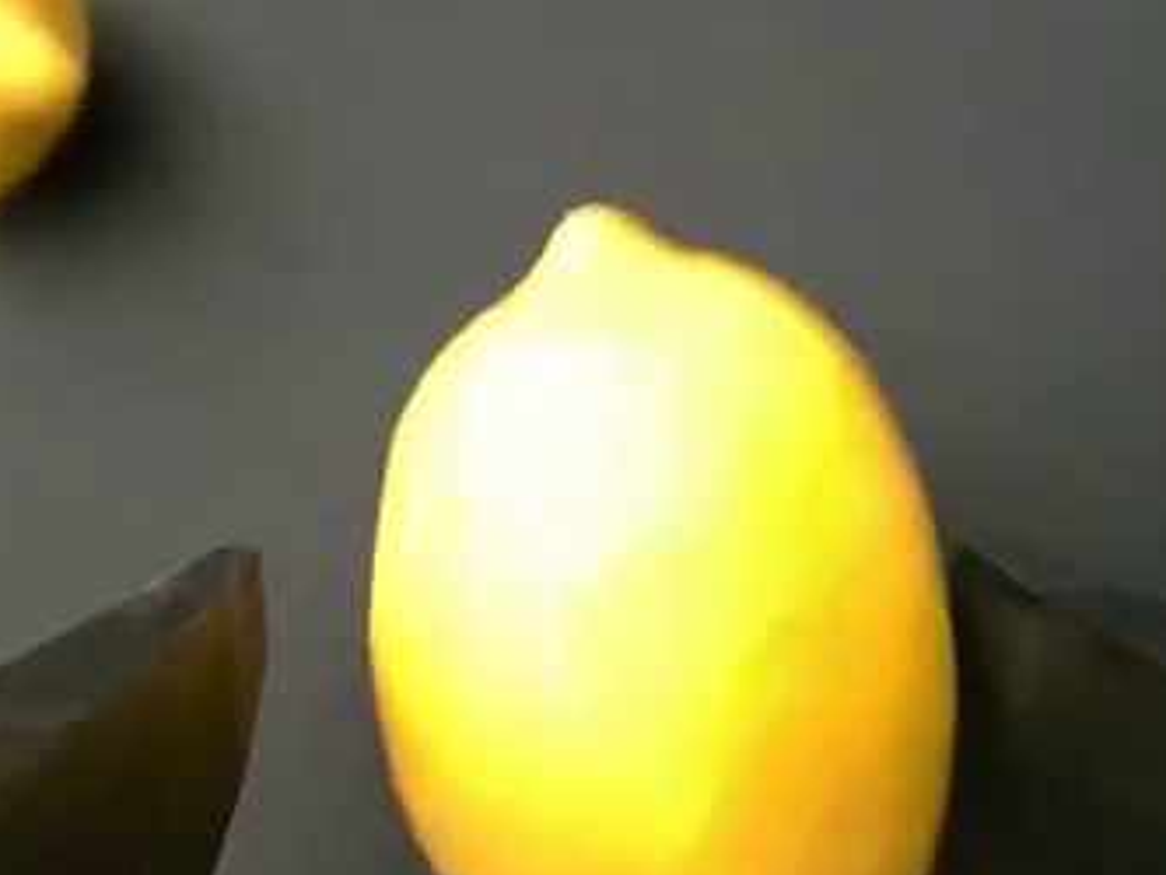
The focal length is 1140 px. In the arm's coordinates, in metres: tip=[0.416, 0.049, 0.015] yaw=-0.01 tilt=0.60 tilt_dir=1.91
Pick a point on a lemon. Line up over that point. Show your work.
Lemon: pixel (660, 628)
Spot straight below the gripper: (601, 608)
Gap right in the image ~ 0.008 m
Gap up in the image ~ -0.003 m
Image right, in the arm's axes = (cos(yaw), sin(yaw)) = (cos(-0.01), sin(-0.01)) = (1.000, -0.010)
Image up, in the arm's axes = (-sin(yaw), cos(yaw)) = (0.010, 1.000)
Move = gap right * image right + gap up * image up = 0.008 * (1.000, -0.010) + (-0.003) * (0.010, 1.000) = (0.008, -0.003) m
New position = tip + move = (0.416, 0.049) + (0.008, -0.003) = (0.424, 0.046) m
Distance to move = sqrt(0.008**2 + (-0.003)**2) = 0.009 m
Lined up already (within 0.02 m)? 0.009 < 0.02, so yes
